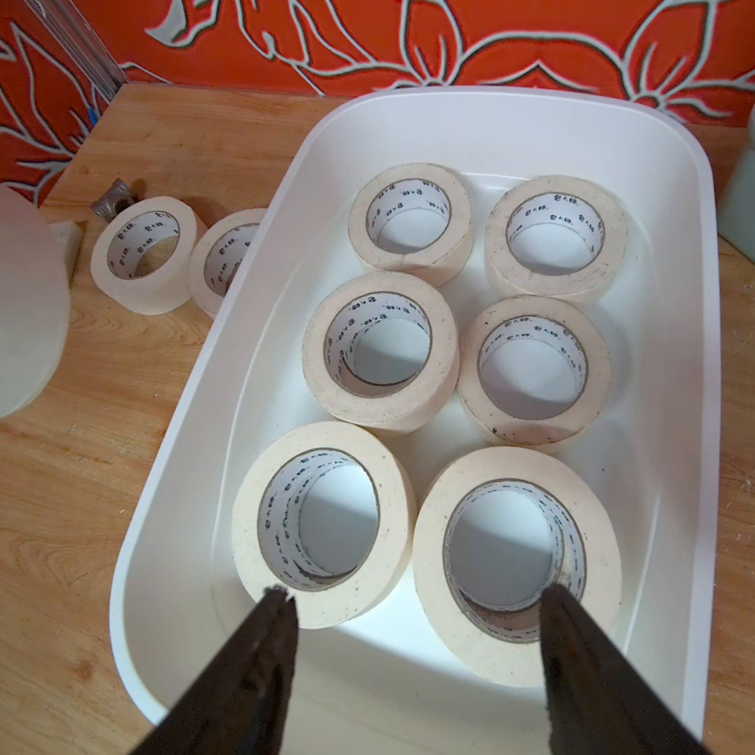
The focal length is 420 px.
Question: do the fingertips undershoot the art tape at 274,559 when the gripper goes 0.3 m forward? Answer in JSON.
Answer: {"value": false}

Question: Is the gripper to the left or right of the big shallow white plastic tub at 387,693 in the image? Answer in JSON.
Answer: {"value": "right"}

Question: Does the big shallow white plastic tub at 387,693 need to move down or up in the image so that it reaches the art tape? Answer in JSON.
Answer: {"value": "up"}

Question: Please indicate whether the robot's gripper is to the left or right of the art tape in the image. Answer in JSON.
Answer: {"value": "right"}

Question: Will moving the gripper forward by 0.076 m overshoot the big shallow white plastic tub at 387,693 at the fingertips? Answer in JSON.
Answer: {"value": false}

